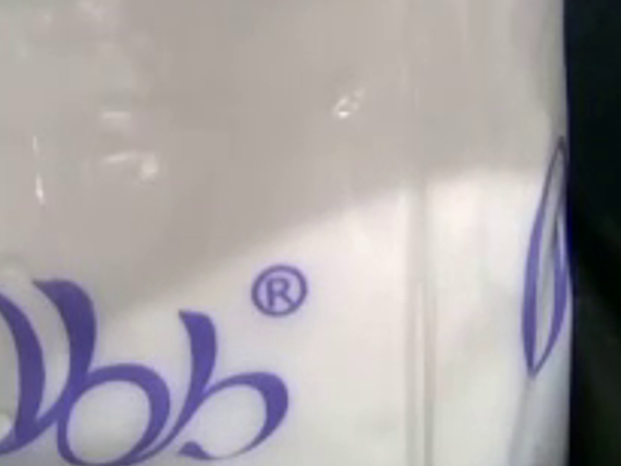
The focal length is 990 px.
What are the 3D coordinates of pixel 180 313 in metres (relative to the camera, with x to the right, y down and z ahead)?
(-0.010, 0.006, 0.078)

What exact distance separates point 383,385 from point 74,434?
0.083ft

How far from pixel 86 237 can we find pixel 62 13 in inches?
0.67

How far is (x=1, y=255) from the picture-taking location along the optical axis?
0.075 meters

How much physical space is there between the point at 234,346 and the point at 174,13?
26 mm

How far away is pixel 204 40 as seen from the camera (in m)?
0.073

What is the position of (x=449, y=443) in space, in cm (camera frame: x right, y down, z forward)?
(1.1, 1.7, 8.8)

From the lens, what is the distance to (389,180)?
8.0 cm

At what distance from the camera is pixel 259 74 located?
7.5cm

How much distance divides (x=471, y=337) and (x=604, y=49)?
49.3cm

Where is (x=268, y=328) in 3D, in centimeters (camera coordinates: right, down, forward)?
(-0.4, 0.7, 8.0)

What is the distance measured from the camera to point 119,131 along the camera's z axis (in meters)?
0.073

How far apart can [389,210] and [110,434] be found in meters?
0.028

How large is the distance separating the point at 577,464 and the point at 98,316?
0.051 m

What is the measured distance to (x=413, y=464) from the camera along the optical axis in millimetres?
87

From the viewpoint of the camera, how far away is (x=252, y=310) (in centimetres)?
7.9

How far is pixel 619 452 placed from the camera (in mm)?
96

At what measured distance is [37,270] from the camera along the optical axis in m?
0.076
